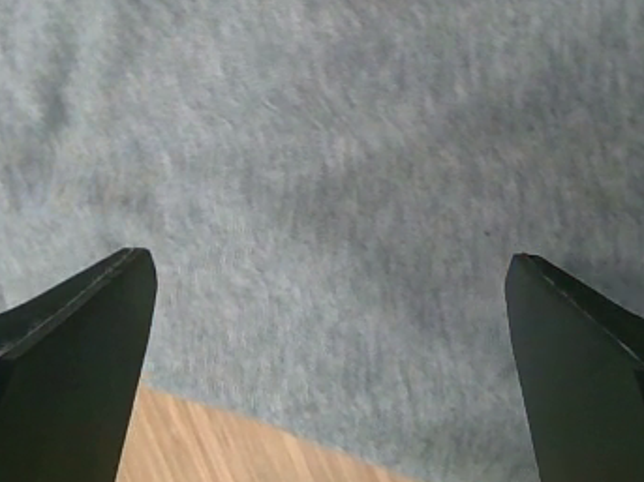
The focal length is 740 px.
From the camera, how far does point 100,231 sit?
0.800 ft

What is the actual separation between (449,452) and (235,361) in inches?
2.77

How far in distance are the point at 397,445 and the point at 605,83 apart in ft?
0.352

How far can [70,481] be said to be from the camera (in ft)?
0.364

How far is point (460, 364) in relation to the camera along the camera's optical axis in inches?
7.06

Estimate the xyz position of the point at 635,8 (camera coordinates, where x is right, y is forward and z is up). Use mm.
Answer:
(60, 136, 45)

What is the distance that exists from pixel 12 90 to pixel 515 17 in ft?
0.564

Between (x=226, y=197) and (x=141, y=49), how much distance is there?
5.0 cm

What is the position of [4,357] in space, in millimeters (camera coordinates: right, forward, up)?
(-39, 91, -14)

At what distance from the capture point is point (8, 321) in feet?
0.343

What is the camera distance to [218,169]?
20.8cm

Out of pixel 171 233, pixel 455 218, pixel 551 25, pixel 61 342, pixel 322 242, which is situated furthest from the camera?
pixel 171 233

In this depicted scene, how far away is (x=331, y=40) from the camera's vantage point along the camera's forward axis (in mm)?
175

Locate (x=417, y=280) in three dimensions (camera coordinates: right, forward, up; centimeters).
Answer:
(2.3, 18.0, -0.9)

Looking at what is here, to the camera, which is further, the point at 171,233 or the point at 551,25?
the point at 171,233

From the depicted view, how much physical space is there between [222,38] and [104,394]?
0.105m

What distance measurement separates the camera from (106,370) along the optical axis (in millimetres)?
125

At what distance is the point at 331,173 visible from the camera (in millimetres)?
186

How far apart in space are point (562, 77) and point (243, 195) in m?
0.094

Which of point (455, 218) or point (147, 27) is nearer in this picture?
point (455, 218)

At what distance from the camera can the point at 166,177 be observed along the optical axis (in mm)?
220

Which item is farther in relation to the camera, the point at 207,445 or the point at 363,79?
the point at 207,445

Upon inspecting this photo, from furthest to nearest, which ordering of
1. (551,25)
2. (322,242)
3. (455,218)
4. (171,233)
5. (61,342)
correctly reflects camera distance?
(171,233)
(322,242)
(455,218)
(551,25)
(61,342)
